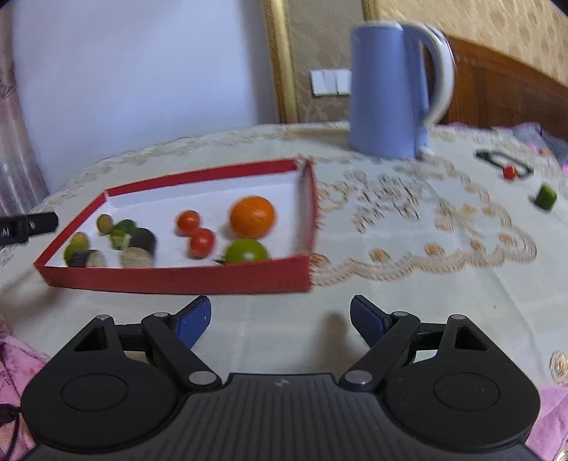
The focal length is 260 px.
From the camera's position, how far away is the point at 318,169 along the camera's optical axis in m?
0.385

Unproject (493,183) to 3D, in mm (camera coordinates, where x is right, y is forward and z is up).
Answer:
(325, 304, 82)

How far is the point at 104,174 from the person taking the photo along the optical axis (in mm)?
568

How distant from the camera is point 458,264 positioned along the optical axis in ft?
0.629

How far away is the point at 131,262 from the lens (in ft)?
0.680

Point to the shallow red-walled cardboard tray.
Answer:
(177, 276)

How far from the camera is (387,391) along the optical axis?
0.049 metres

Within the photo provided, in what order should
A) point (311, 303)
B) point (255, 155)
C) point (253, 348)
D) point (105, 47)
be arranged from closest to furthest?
point (253, 348), point (311, 303), point (255, 155), point (105, 47)

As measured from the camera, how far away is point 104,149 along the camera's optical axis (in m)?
0.934

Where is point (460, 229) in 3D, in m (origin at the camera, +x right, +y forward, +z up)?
(0.185, 0.229, 0.007)

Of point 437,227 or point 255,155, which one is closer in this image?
point 437,227

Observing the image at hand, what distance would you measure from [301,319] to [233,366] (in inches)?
2.22

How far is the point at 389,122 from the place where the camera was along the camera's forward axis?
368mm

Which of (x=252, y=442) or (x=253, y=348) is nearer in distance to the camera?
(x=252, y=442)

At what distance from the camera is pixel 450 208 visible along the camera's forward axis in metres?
0.262

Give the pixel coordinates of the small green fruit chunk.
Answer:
[546, 195]

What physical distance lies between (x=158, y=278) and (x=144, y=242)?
0.055m

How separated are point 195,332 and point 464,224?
0.272 m

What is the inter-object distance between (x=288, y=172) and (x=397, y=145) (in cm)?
19.8
